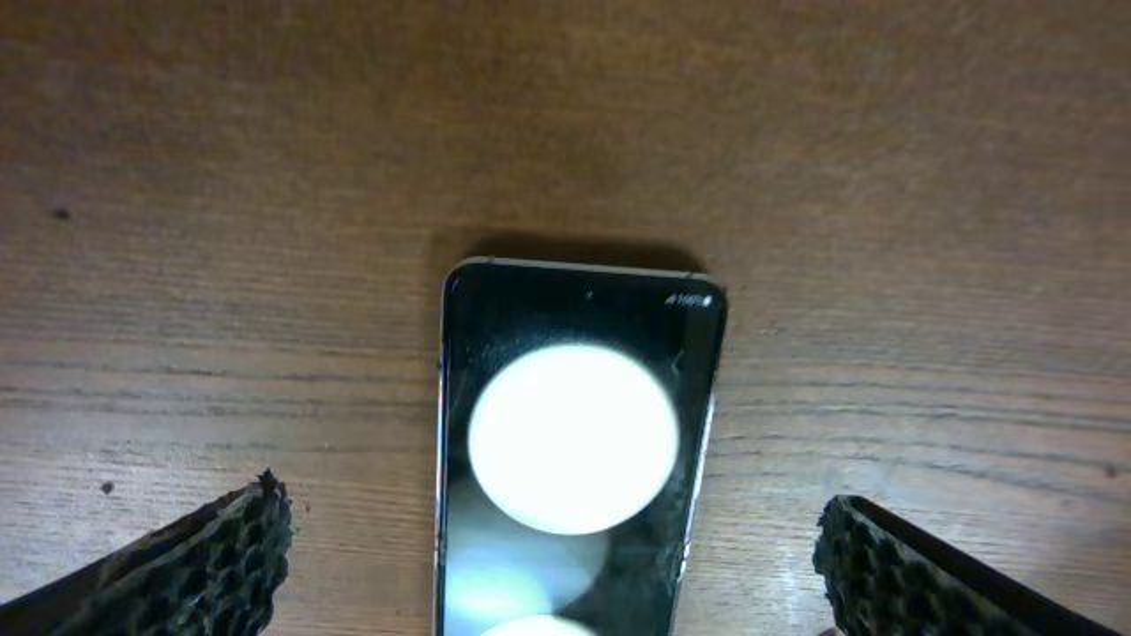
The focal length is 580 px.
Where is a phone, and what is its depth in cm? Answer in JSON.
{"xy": [584, 343], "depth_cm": 14.7}
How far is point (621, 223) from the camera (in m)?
0.147
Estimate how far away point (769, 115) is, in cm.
14.3
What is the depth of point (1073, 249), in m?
0.158
